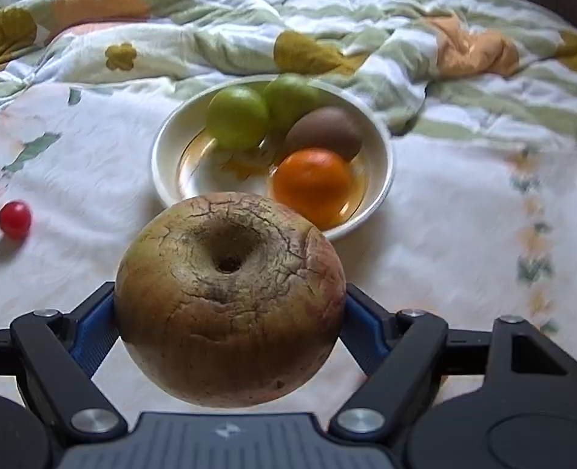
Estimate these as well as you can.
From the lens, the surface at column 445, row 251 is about 33.4 cm away.
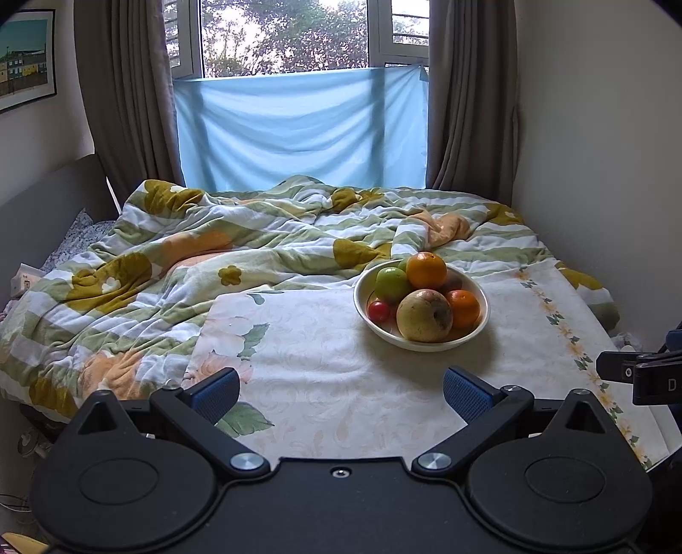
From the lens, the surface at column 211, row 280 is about 78.9 cm away.
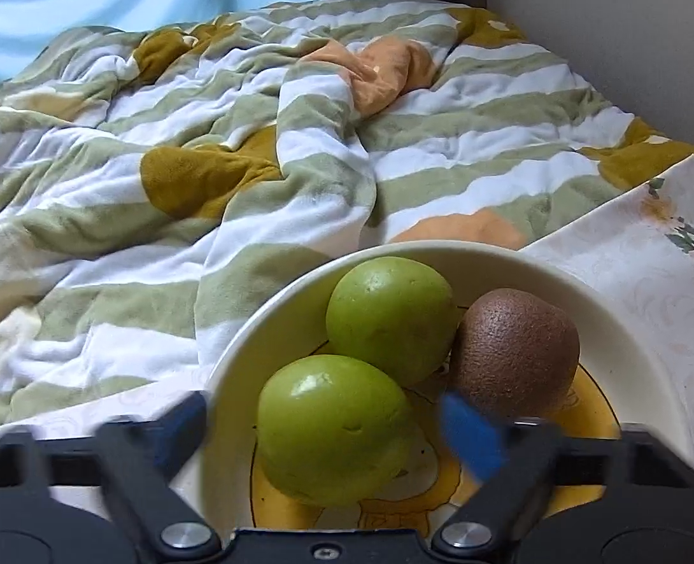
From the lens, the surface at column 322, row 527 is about 15.9 cm away.
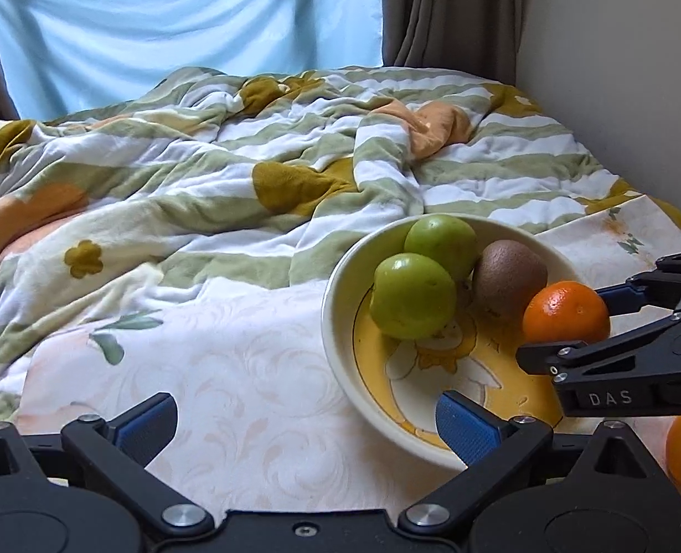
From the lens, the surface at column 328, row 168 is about 73.3 cm away.
